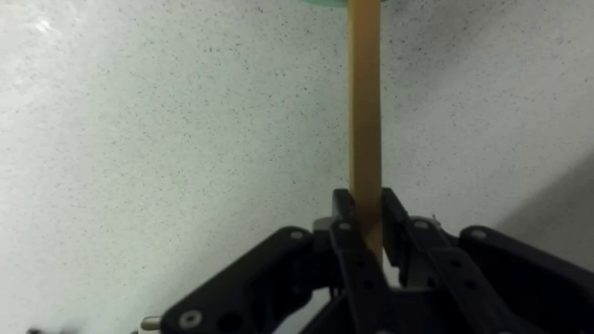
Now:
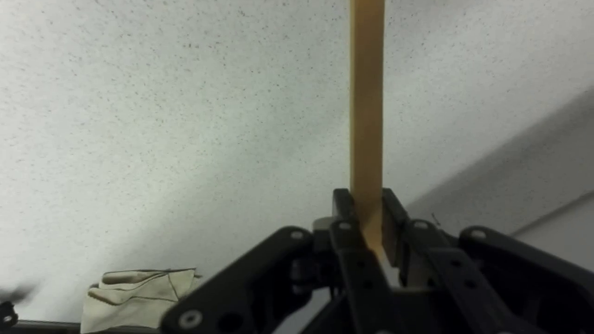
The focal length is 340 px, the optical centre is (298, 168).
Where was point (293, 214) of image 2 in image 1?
hidden
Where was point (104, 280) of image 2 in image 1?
[143, 326]
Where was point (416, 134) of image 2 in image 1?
[475, 142]
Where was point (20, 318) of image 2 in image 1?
out of view
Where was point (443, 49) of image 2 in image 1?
[493, 33]
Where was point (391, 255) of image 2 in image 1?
on the gripper
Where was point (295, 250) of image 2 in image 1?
on the gripper
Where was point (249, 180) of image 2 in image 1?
[287, 205]
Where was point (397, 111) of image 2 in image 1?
[448, 114]
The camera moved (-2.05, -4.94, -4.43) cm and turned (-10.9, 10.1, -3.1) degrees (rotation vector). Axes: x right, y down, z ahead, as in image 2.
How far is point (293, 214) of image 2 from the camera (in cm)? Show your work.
In image 1: hidden, so can't triangulate
Estimated depth: about 50.8 cm
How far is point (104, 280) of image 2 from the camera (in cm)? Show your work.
In image 1: (143, 326)
Lens distortion: small
Corrected for the turn = (143, 326) rotated by (10.9, -10.1, 3.1) degrees = (70, 254)
Shift in x = 70 - 104 = -34 px
Pixels from centre = 70 - 298 = -228 px
Depth = (focal length * move right - pixels from centre * move ahead) / shift = (340 * (-2.05) - (-228) * (-4.43)) / (-34) = (-697 - 1010.04) / (-34) = -1707.04 / (-34) = 50.2 cm
